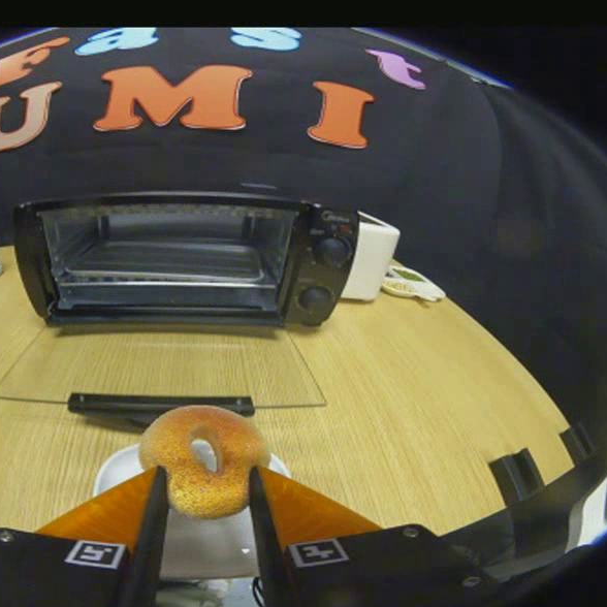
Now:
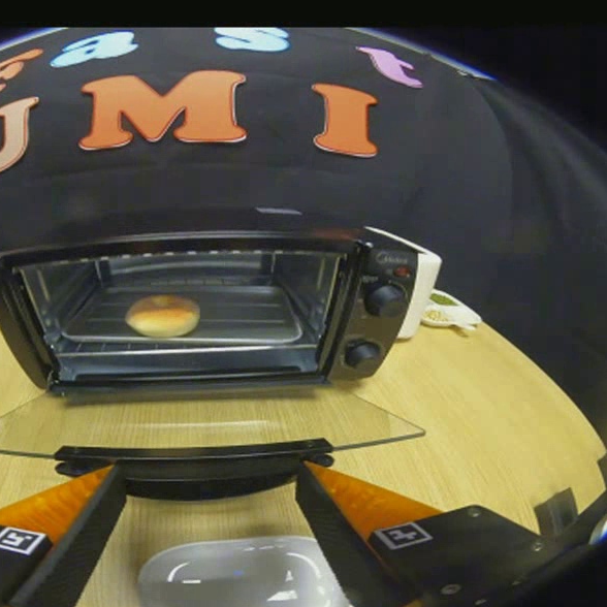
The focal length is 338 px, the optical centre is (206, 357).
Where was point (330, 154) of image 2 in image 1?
[322, 144]
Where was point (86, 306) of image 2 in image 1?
[87, 252]
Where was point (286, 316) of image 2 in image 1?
[254, 267]
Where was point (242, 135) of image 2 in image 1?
[241, 124]
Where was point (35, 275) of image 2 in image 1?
[51, 222]
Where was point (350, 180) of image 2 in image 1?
[338, 168]
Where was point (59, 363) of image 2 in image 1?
[60, 294]
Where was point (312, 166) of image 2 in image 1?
[303, 154]
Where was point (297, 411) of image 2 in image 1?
[258, 346]
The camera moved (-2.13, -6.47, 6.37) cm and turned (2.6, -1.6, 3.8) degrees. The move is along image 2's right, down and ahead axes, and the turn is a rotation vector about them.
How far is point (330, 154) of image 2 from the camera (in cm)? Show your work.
Match in image 1: (322, 144)
Lens distortion: too large to triangulate
Estimated depth ≈ 62.2 cm
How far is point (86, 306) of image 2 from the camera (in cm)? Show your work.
Match in image 1: (87, 252)
Lens distortion: too large to triangulate
Estimated depth ≈ 39.5 cm
